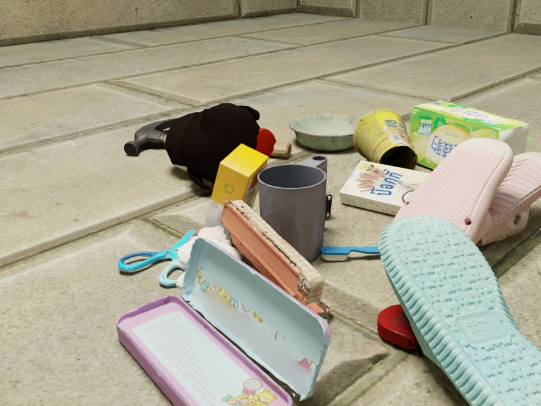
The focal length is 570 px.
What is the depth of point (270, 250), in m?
0.613
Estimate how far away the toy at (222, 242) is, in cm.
67.5
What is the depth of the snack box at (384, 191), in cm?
85.1
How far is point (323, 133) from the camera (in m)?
1.111
